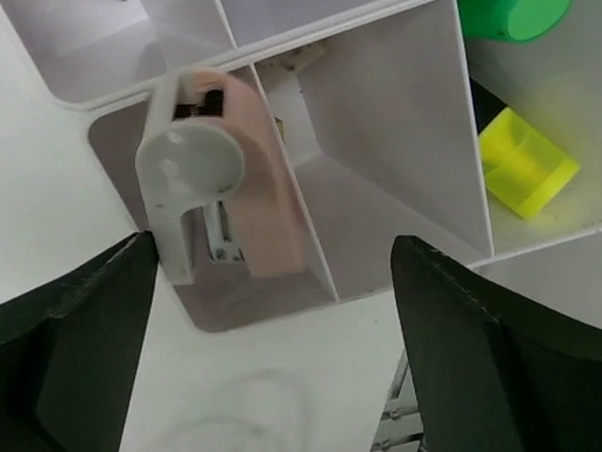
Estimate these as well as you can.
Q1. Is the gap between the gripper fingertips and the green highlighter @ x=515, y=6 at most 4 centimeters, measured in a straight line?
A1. no

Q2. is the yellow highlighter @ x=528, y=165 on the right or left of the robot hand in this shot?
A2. right

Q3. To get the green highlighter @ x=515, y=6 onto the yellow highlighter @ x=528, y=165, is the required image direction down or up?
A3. down

